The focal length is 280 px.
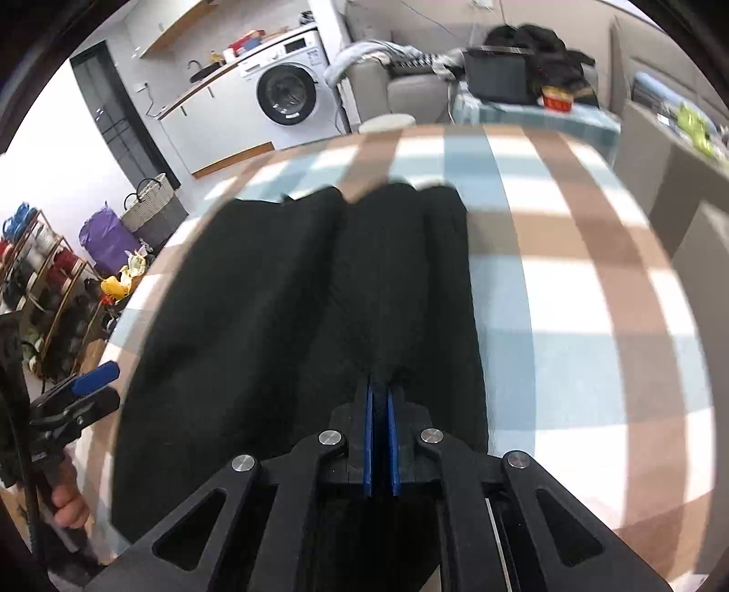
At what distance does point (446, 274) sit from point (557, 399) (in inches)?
3.82

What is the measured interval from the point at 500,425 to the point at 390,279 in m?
0.10

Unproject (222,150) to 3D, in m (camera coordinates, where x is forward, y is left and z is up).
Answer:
(1.837, 1.351, 1.434)

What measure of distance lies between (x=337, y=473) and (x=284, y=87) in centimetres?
210.9

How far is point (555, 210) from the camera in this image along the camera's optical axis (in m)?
0.21

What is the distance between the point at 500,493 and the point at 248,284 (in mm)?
204

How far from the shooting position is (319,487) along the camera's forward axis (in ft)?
0.20

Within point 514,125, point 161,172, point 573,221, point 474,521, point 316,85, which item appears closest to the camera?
point 474,521

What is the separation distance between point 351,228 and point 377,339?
0.10m

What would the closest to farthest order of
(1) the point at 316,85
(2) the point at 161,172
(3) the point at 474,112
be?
(3) the point at 474,112
(1) the point at 316,85
(2) the point at 161,172

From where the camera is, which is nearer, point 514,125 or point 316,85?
point 514,125

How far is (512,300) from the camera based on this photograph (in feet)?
0.54

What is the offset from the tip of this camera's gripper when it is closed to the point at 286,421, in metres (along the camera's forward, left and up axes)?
(0.009, 0.050, -0.022)

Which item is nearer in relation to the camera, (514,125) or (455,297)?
(455,297)

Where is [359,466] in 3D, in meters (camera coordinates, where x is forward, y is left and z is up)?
(0.071, 0.005, -0.043)

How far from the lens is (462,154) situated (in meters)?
0.30

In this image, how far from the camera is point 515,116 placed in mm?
625

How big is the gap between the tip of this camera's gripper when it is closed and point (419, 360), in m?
0.02

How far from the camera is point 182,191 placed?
2049 mm

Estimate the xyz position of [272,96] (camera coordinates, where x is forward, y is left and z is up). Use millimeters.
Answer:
(1366, 713, 1498)

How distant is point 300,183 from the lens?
344 mm

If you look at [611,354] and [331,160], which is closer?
[611,354]

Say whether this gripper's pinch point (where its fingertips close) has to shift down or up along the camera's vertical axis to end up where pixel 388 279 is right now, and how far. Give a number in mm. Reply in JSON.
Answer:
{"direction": "up", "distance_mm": 56}

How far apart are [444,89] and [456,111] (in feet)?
1.12

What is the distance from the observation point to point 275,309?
6.57 inches

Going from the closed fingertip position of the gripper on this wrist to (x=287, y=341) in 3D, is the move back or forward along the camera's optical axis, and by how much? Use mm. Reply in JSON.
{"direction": "forward", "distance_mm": 31}

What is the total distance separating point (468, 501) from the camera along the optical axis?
0.05m
